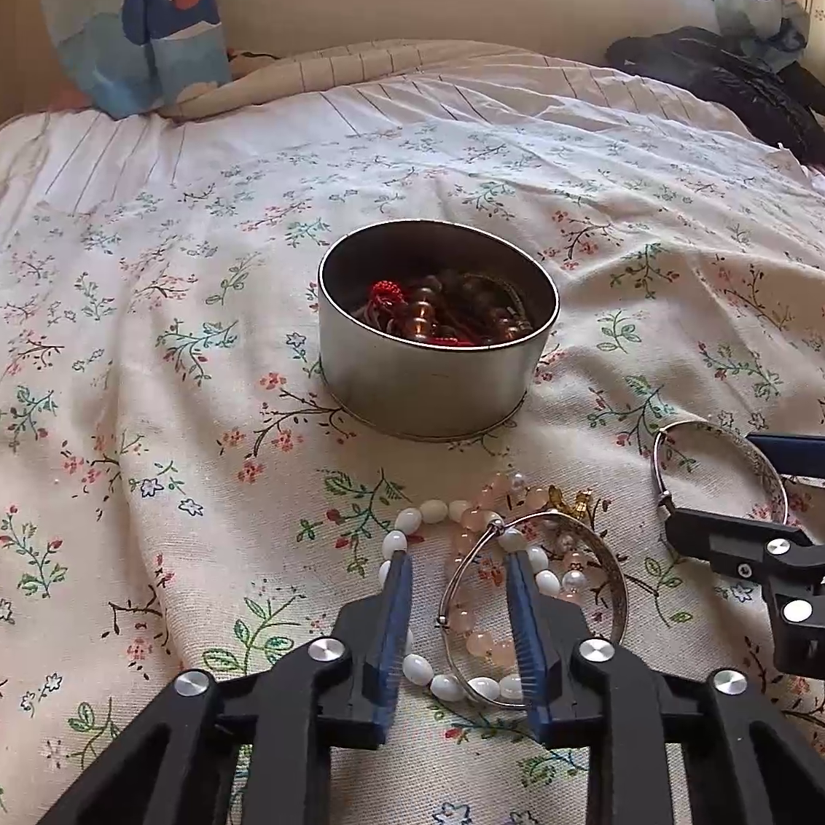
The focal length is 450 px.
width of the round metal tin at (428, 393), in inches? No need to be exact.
3 in.

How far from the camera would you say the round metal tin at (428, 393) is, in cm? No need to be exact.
16 cm.

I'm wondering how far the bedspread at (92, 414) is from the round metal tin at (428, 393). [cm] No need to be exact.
18 cm.

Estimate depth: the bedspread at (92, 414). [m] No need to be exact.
0.18 m.

